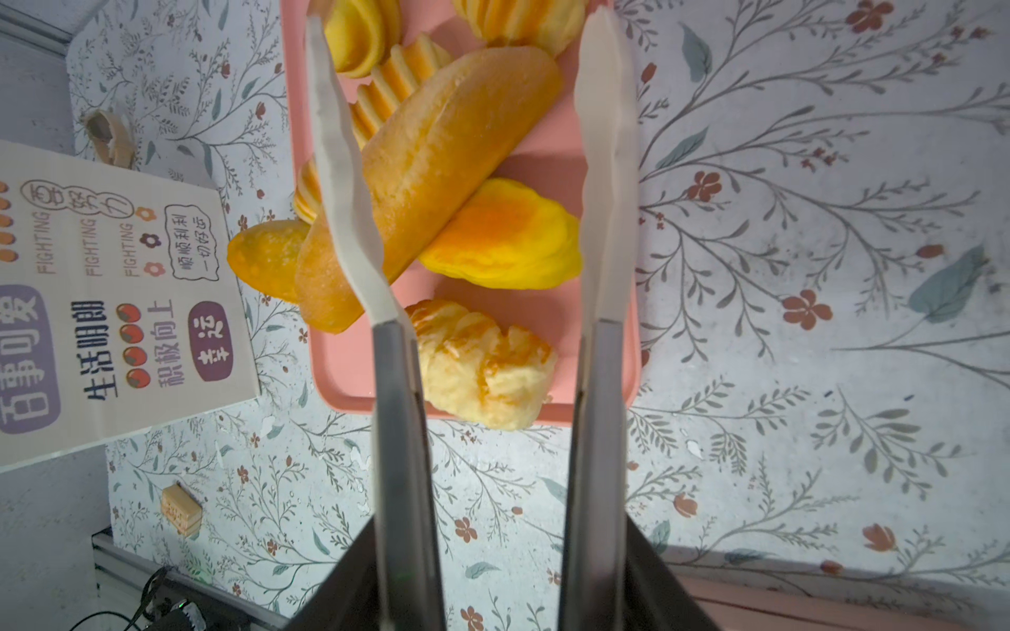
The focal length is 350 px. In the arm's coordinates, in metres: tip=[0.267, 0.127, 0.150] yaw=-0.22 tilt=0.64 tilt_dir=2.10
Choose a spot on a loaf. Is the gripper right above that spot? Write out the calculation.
Loaf: at (426, 180)
Going straight down, the gripper lands at: (598, 391)
Error right in the image ~ -0.068 m
Error up in the image ~ 0.107 m
Image right, in the arm's axes = (cos(yaw), sin(yaw)) = (cos(-0.22), sin(-0.22)) = (0.976, -0.218)
Image up, in the arm's axes = (-sin(yaw), cos(yaw)) = (0.218, 0.976)
Move = error right * image right + error up * image up = -0.068 * (0.976, -0.218) + 0.107 * (0.218, 0.976) = (-0.043, 0.119) m
Target = tip + move = (0.267, 0.127) + (-0.043, 0.119) = (0.224, 0.246) m
Distance to move = sqrt((-0.043)**2 + 0.119**2) = 0.127 m
Lined up (within 0.02 m)? 0.127 >= 0.02, so no
